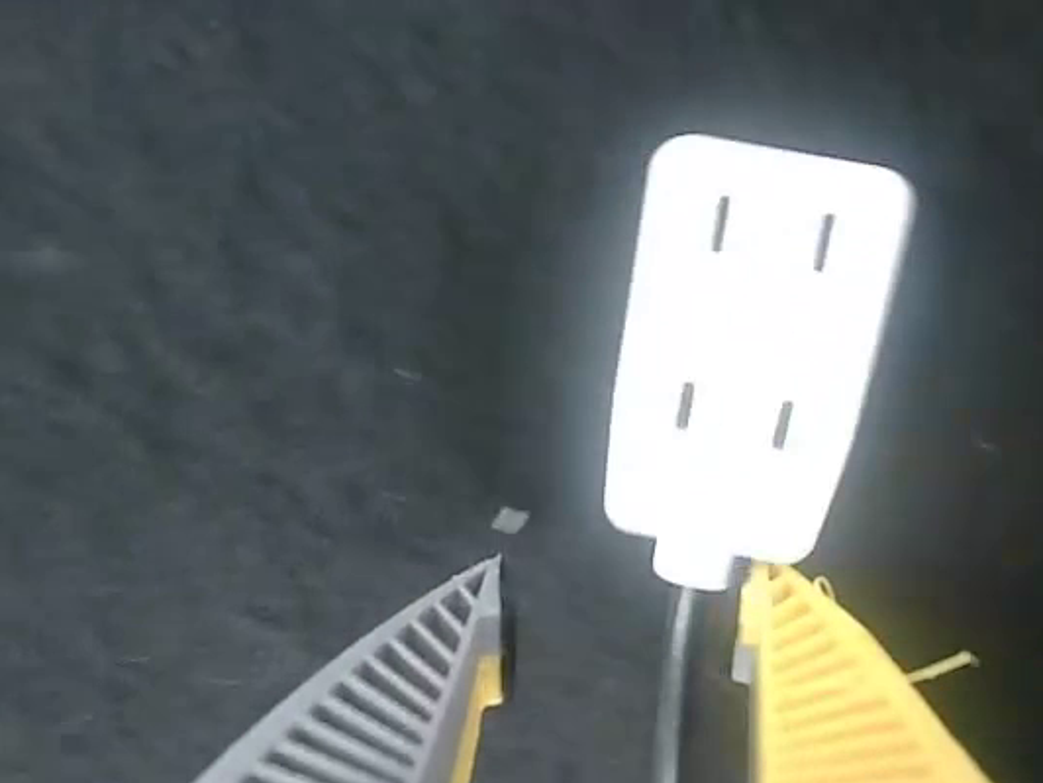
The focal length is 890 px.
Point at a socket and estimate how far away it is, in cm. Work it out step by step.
Pixel: (753, 344)
Edge pixels: (712, 590), (787, 149)
Span in pixels = sqrt((787 - 712)^2 + (590 - 149)^2) = 447 px
Real span: about 5.6 cm
Distance = focal length * real span / span in pixels = 890 * 5.6 / 447 = 11.1 cm
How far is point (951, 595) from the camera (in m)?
0.13
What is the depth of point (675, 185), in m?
0.11
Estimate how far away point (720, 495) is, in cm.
11.5
